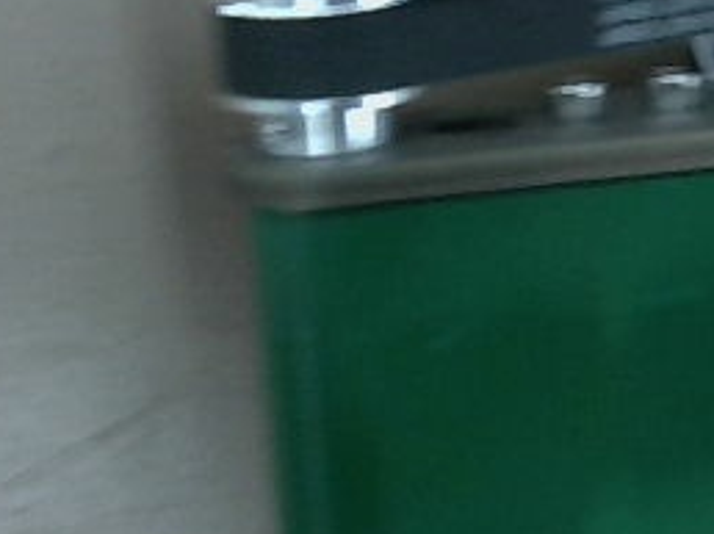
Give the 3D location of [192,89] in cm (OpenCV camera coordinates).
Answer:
(-2.9, -3.1, 22.8)

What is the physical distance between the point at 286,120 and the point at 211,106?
0.228 feet

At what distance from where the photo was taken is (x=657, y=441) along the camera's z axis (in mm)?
182

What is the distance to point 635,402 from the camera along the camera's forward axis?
0.587 ft

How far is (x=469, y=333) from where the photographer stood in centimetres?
17.2

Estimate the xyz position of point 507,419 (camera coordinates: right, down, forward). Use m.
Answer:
(0.021, 0.021, 0.178)

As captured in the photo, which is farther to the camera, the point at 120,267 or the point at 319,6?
the point at 120,267

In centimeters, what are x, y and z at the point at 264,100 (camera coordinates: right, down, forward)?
(-1.1, -2.1, 16.1)

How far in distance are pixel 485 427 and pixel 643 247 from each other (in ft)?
0.109

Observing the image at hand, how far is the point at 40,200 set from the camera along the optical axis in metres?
0.232

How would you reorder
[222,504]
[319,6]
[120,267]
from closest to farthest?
[319,6] < [120,267] < [222,504]

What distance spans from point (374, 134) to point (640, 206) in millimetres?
37

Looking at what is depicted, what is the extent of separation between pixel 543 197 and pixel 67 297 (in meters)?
0.107

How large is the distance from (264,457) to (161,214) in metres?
0.054

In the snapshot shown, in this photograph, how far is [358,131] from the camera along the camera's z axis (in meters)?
0.164

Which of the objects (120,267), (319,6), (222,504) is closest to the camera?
(319,6)

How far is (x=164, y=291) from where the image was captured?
0.791 feet

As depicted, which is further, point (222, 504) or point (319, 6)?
point (222, 504)

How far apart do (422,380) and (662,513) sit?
0.043 metres

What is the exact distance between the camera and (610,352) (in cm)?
17.6

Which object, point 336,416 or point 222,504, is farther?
point 222,504

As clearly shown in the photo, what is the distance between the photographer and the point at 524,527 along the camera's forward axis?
0.604ft

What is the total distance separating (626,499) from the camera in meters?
0.184
